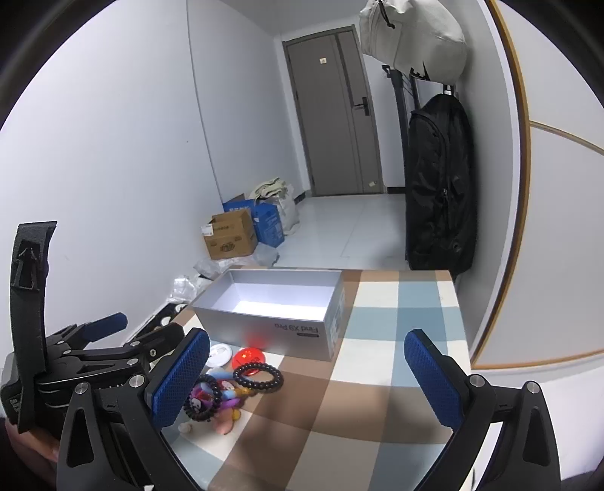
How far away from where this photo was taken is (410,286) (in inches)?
13.17

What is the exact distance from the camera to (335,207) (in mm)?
2192

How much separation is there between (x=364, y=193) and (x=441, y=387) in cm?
262.6

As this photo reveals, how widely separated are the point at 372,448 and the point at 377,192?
2.58 meters

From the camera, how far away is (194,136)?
112.5 cm

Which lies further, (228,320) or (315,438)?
(228,320)

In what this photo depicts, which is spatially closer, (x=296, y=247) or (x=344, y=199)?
(x=296, y=247)

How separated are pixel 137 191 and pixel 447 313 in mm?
1227

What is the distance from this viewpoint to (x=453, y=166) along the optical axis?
37.0 cm

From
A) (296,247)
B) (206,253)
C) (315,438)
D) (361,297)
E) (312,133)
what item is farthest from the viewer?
(312,133)

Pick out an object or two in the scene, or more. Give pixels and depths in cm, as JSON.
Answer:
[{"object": "open grey box", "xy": [286, 333], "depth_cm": 24.1}]

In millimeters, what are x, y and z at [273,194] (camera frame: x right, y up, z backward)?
(-243, 462, -1528)

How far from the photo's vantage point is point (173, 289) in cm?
107.5

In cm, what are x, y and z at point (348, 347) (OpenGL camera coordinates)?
(4.7, -10.0, -26.0)

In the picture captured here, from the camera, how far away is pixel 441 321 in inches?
10.04

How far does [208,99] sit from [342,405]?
1705 millimetres

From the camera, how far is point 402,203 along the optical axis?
80.80 inches

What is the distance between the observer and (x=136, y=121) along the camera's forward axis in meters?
0.75
